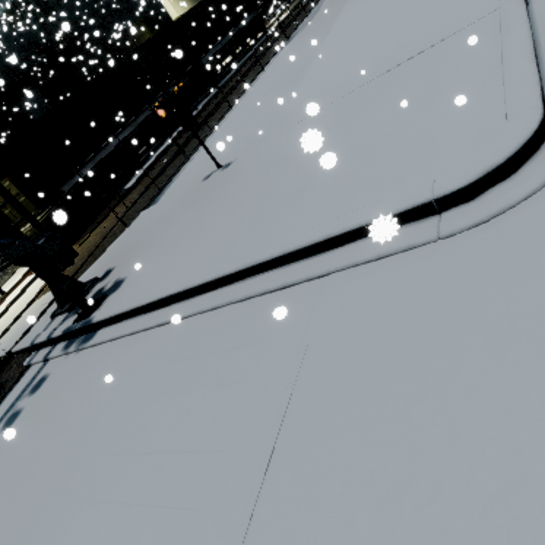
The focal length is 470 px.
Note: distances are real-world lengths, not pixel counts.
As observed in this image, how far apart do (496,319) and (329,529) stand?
200cm

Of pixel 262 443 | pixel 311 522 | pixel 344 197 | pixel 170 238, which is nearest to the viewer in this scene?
pixel 311 522

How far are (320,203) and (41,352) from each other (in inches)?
281

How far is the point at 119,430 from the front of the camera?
5.62m

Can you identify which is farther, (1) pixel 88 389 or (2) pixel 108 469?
(1) pixel 88 389

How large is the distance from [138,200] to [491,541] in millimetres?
14404

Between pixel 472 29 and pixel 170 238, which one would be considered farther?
pixel 170 238

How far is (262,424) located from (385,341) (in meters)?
1.35

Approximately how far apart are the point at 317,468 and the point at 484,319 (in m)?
1.74

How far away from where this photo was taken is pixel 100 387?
6.90 m

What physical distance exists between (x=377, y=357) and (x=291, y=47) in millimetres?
21732

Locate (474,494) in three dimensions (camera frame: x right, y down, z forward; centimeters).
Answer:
(118, 132, 278)

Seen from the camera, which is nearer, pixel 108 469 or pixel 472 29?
pixel 108 469

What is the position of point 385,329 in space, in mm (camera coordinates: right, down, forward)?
(1006, 533, 4321)

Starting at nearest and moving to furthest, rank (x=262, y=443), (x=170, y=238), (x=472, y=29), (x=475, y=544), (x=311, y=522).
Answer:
(x=475, y=544), (x=311, y=522), (x=262, y=443), (x=472, y=29), (x=170, y=238)

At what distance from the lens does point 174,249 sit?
9.10m

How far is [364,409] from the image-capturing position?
3.72 metres

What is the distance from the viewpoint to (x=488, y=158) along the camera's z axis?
4.96m

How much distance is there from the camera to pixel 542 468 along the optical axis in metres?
2.69

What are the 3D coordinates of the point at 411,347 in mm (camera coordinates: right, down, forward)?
(1142, 635, 3969)

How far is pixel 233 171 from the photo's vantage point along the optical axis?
35.8 ft

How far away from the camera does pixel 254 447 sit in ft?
13.3

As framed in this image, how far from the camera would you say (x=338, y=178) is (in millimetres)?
6915
